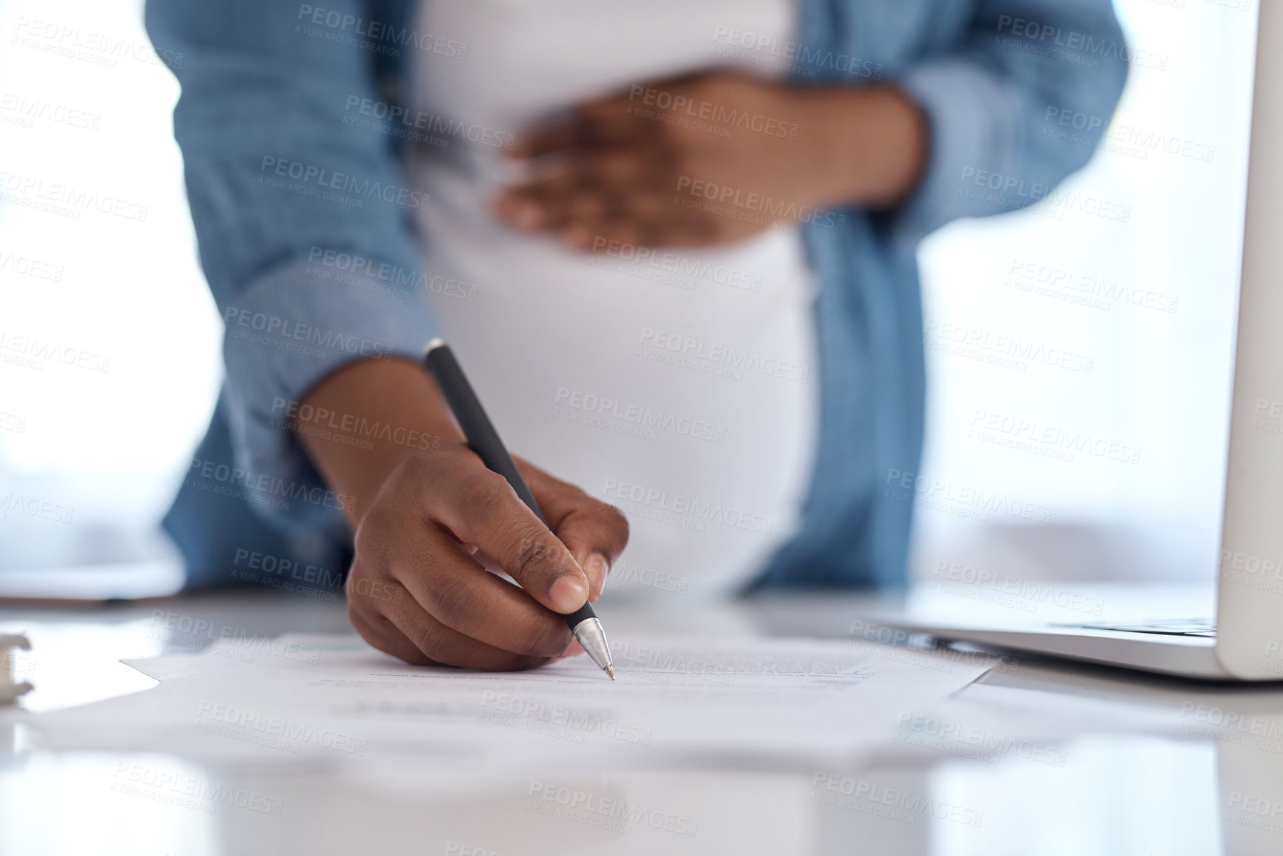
Tell me the distance from the viewpoint to the black pen at (505, 470). Answer in a sentence.
=> The camera is 15.2 in from the black pen at (505, 470).
Is the surface at (278, 394) farther from the camera than the surface at (415, 491), or is it the other way around? Tell me briefly.
=> The surface at (278, 394), I'd say.
Say the depth of the surface at (1273, 644). Tell me briefly.
=> Approximately 13.2 in.
Using depth, how far is the black pen at (505, 470) from the surface at (415, 491)? Answer in a sentence.
=> That's roughly 1.2 in.
Guess how far the surface at (1281, 358) is from the lens. Tell me briefly.
=> Approximately 13.1 in.
